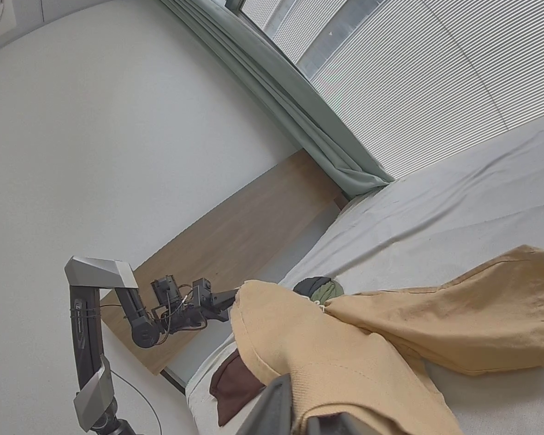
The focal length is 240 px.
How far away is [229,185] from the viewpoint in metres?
1.312

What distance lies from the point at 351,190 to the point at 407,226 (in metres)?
0.768

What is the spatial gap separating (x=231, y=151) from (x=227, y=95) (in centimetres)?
43.5

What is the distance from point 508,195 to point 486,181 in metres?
0.146

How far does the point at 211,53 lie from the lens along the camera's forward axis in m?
1.564

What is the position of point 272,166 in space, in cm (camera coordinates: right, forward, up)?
(0.2, 146.1, 31.0)

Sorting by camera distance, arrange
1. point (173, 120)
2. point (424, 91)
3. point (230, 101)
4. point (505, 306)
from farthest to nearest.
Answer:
point (230, 101), point (173, 120), point (424, 91), point (505, 306)

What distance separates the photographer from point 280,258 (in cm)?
125.9

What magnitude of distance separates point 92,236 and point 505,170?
5.224 feet

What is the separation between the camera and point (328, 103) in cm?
136.5

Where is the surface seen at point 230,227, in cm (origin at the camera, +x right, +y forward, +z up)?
(-20.7, 120.1, -4.9)

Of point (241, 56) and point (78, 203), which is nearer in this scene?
point (78, 203)

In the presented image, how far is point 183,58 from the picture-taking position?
1.460 m

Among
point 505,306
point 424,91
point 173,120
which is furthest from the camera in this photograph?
point 173,120

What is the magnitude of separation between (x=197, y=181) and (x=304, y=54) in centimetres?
99.4

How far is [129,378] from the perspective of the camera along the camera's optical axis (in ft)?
2.766

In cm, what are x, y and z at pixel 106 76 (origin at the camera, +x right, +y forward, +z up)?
(-100.9, 121.7, 88.2)

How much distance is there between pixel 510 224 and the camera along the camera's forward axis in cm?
35.5

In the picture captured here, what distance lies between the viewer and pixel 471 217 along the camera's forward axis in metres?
0.480

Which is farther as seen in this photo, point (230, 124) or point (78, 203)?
point (230, 124)

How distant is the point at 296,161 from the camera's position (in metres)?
1.512

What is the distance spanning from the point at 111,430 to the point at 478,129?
167.1 centimetres
